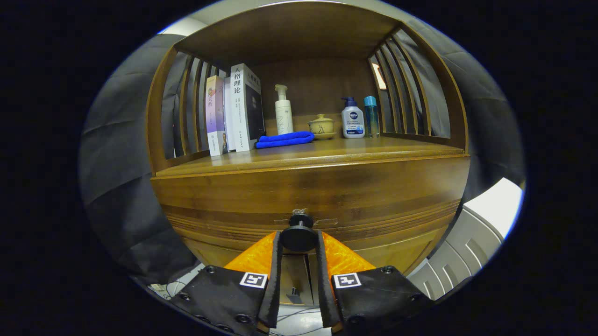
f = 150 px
In terms of distance to the camera, which is greater: the white pump bottle at (x=283, y=112) or the drawer at (x=308, y=196)?

The white pump bottle.

distance camera the countertop at (x=355, y=151)
I need it in inches.

6.5 inches.

What's the range from the camera to the small lidded ceramic cup at (x=321, y=126) in inches?

15.0 inches.

Need the closer of the folded blue cloth at (x=285, y=139) and point (x=205, y=222) to the camera.

Point (x=205, y=222).

What depth does the camera see the slim teal bottle at (x=371, y=115) at in inches?

14.7 inches.

Q: distance between the white pump bottle at (x=283, y=112) and the folded blue cloth at (x=285, y=139) in inches?

4.1 inches.

What's the depth of point (x=285, y=89) in this frame in inches?

14.6 inches.

Give me the depth of point (x=347, y=217). I need it in inches.

6.4 inches.

